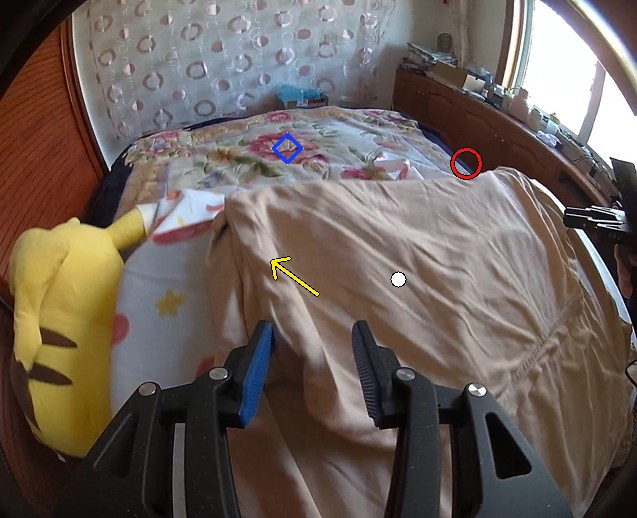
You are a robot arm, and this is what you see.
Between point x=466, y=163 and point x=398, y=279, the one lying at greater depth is point x=466, y=163.
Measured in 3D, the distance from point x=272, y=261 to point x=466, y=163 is 168.1 cm.
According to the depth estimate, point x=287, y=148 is 81.2 cm from the camera.
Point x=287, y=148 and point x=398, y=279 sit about 79.5 cm from each other.
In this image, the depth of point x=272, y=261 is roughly 15.0 cm.
